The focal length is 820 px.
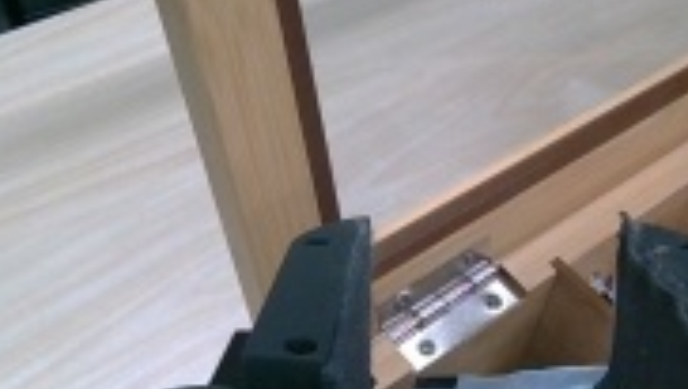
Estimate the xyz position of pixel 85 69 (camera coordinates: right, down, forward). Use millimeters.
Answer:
(-113, -54, 380)

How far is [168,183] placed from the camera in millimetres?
337

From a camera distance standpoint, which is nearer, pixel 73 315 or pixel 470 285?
pixel 470 285

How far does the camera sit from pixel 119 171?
340 mm

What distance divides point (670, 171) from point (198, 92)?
6.16 inches

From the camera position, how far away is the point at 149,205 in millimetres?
329

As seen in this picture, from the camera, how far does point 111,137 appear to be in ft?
1.16

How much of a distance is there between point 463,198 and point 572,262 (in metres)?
0.04

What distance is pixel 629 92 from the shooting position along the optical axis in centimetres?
24.4

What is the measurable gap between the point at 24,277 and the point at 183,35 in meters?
0.18

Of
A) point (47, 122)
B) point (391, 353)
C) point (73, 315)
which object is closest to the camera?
point (391, 353)

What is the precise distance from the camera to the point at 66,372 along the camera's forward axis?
279 mm

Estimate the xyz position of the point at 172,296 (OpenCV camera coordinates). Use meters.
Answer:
(-0.061, 0.037, 0.300)

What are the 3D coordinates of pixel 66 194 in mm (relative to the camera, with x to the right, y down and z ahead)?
(-107, 1, 331)

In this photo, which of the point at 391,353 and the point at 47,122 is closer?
the point at 391,353

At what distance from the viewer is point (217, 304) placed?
11.76 inches

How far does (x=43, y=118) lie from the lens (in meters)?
0.36

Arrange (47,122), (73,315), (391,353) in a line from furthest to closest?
(47,122), (73,315), (391,353)

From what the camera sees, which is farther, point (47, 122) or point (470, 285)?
point (47, 122)

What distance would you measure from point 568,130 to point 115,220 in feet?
0.58

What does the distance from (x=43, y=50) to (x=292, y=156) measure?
10.13 inches

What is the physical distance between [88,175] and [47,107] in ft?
0.15

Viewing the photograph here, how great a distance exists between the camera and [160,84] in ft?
1.23
